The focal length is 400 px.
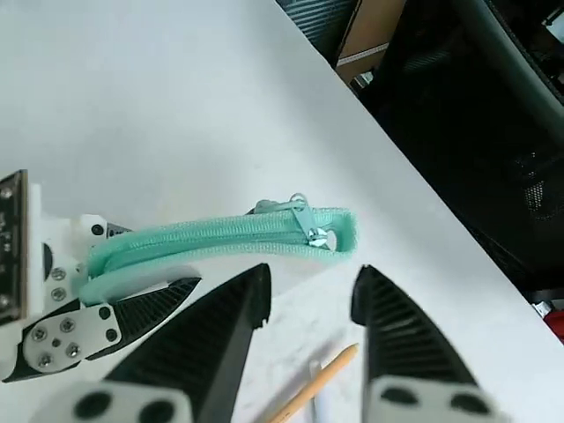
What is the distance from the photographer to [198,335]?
0.097 metres

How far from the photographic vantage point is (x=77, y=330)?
0.187 m

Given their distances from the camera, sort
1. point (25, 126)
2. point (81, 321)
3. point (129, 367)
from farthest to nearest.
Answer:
point (25, 126)
point (81, 321)
point (129, 367)

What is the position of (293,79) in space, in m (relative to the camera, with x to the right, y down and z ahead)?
(0.003, -0.162, 0.488)

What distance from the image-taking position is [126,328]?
20.0cm

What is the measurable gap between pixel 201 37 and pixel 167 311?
1.202ft

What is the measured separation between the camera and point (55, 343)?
18.2 cm

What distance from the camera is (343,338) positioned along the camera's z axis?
38.7 cm

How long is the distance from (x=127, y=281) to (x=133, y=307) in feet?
0.065

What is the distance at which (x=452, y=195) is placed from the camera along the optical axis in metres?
0.553

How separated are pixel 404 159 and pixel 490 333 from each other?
0.220 meters

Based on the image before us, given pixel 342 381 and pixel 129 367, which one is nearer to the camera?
pixel 129 367

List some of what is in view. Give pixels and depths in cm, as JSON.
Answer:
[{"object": "mint-green fabric zip pouch", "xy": [229, 233], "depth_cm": 17.9}]

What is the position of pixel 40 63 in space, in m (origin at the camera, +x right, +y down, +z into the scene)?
(-0.246, -0.147, 0.393)

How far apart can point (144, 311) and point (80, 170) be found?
0.706 ft

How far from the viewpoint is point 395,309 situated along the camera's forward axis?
0.107 metres

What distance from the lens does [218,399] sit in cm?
8.9

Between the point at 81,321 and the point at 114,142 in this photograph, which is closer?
the point at 81,321
